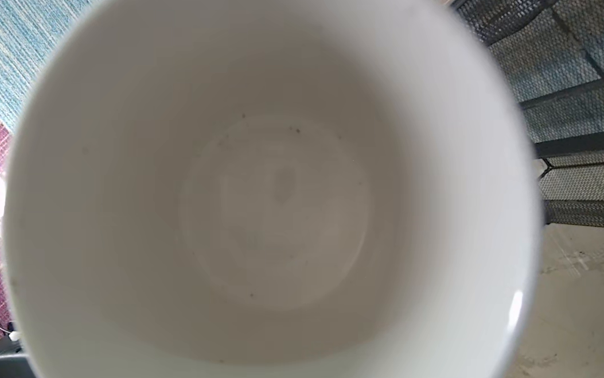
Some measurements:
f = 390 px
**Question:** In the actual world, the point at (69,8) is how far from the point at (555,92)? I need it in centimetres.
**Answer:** 80.8 centimetres.

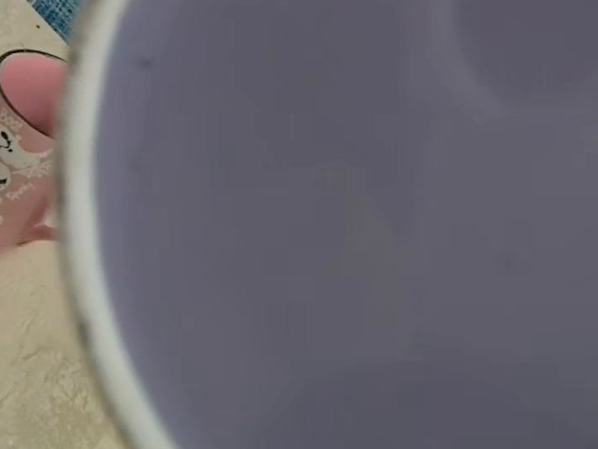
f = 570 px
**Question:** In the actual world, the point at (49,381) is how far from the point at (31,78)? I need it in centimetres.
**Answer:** 19.7 centimetres.

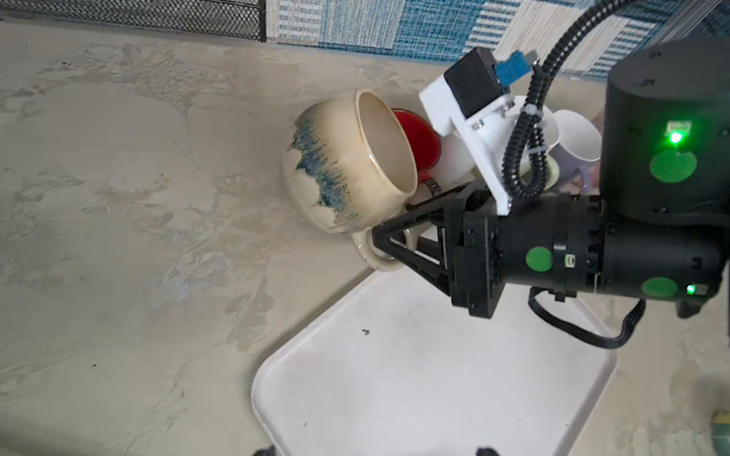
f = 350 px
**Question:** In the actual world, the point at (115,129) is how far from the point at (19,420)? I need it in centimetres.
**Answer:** 28.7 centimetres.

